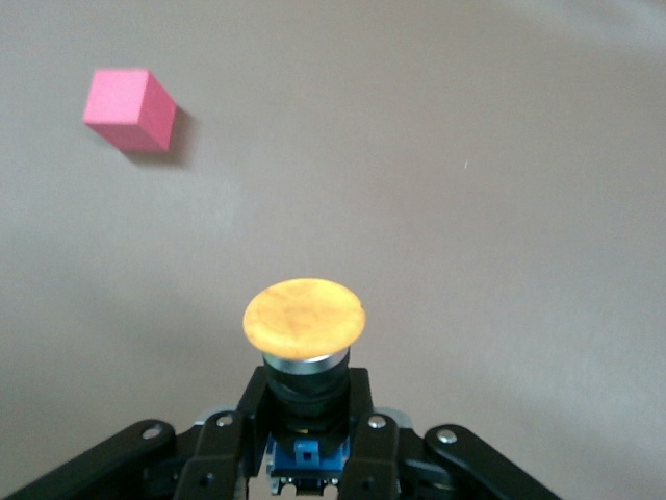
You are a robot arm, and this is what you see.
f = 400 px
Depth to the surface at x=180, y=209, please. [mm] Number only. 424
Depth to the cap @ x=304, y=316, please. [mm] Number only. 122
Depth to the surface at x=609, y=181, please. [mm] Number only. 383
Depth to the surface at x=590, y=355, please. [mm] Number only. 350
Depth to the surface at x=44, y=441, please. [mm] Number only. 385
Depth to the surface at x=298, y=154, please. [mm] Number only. 424
